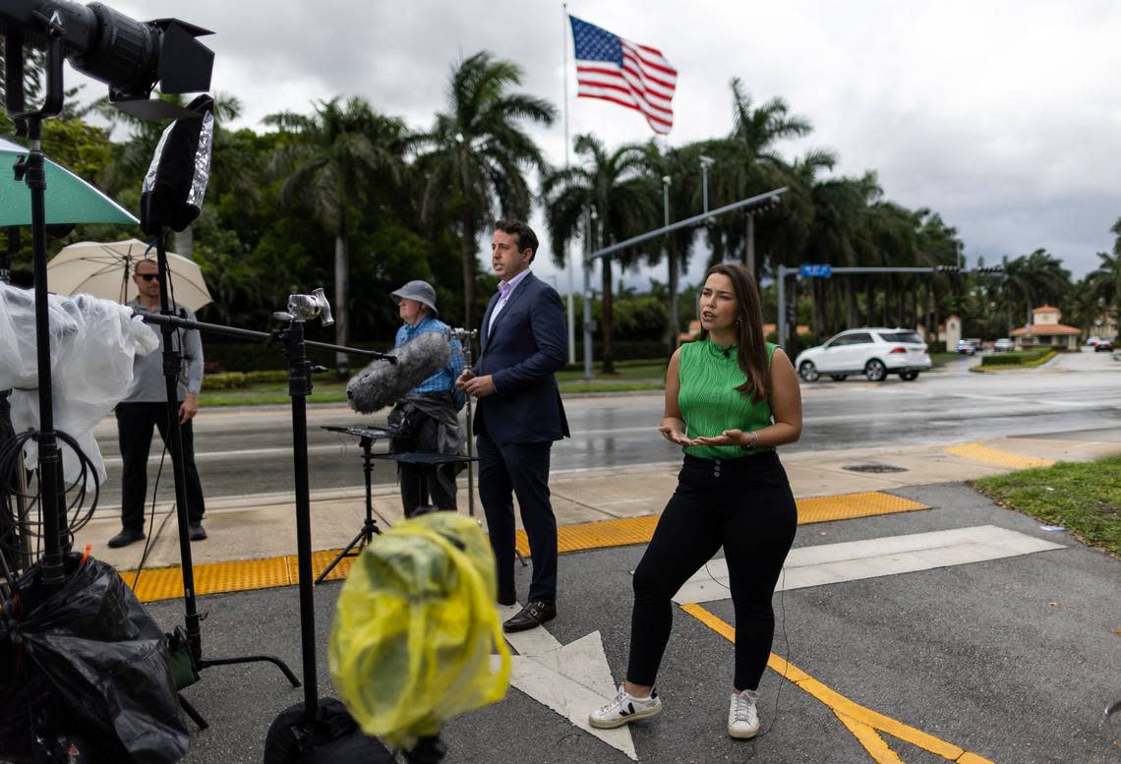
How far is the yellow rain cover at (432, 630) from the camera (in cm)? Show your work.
Endpoints: (410, 519), (410, 747)
Actual size ≈ 34.4 cm
Size in pixels = 747 - 519 = 228 px
Focal length ≈ 810 px
Distance = focal length · actual size / size in pixels = 810 · 34.4 / 228 = 122.2 cm
